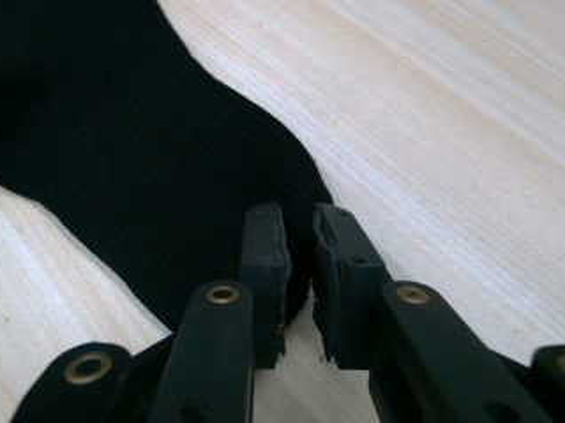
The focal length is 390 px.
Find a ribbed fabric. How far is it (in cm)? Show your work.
Pixel: (87, 115)
Edges: (65, 226), (197, 65)
Span in the image = sqrt((197 - 65)^2 + (226 - 65)^2) = 208 px
True span: about 7.1 cm
Distance = focal length * true span / span in the image = 390 * 7.1 / 208 = 13.3 cm
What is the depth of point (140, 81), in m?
0.136
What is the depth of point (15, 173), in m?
0.122
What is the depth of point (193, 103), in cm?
12.9
